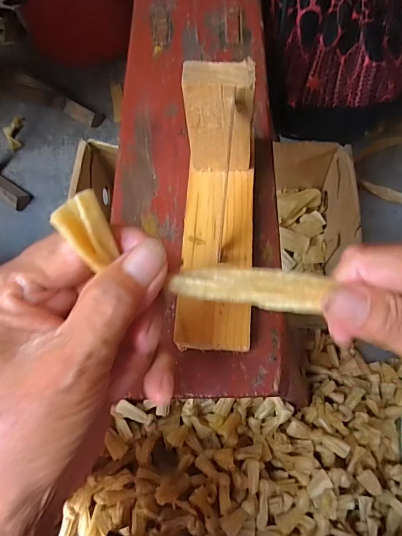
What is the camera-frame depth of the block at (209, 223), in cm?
23.6
